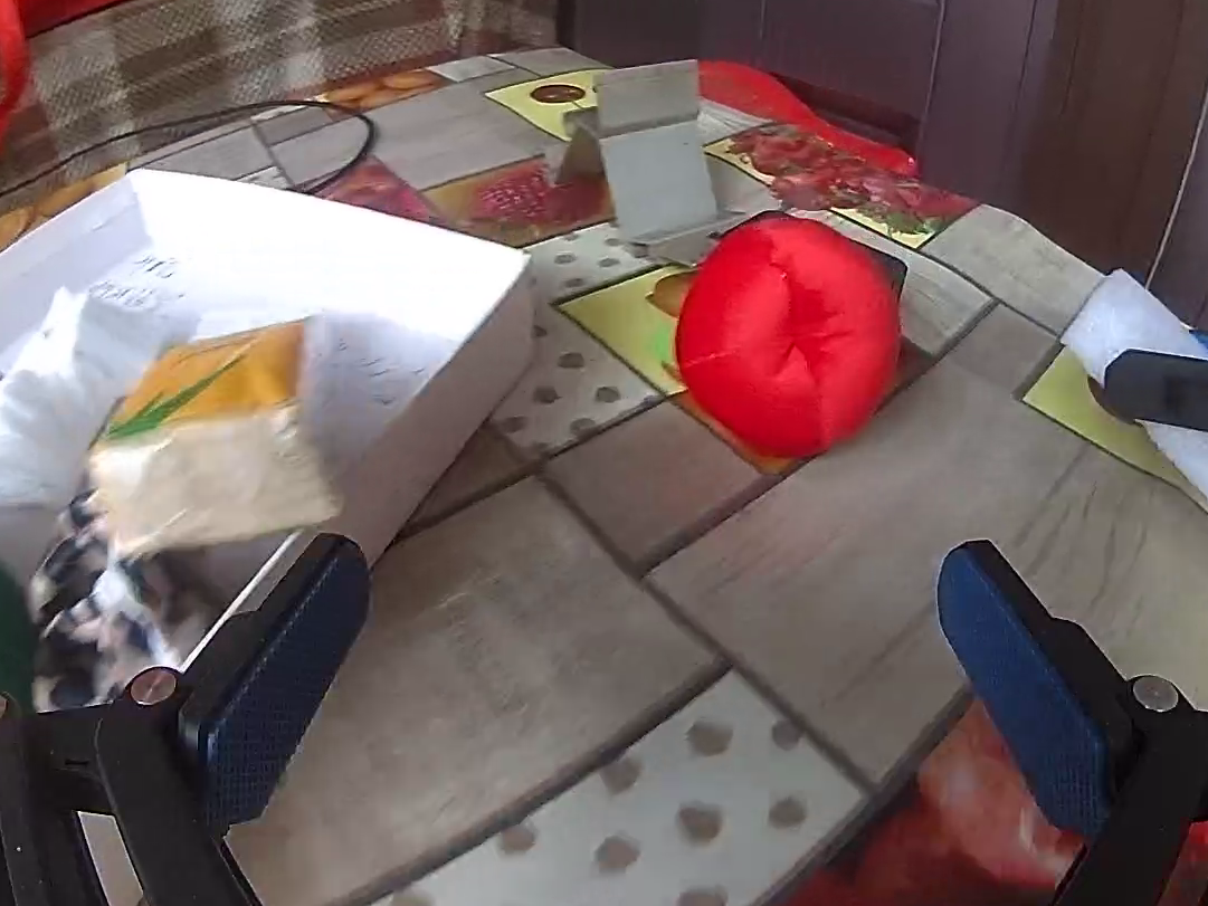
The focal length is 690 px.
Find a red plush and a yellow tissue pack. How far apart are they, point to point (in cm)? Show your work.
Red plush: pixel (788, 316), depth ≈ 18.8 cm
Yellow tissue pack: pixel (205, 457), depth ≈ 11.0 cm
Difference across the image ≈ 12.6 cm
Depth difference = 18.8 - 11.0 = 7.8 cm
Total distance = sqrt(difference across the image^2 + depth difference^2) = sqrt(12.6^2 + 7.8^2) = 14.8 cm
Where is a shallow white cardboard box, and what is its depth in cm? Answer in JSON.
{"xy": [428, 311], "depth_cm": 23.2}
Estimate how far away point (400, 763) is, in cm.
12.7
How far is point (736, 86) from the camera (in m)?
0.727
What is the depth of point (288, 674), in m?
0.077
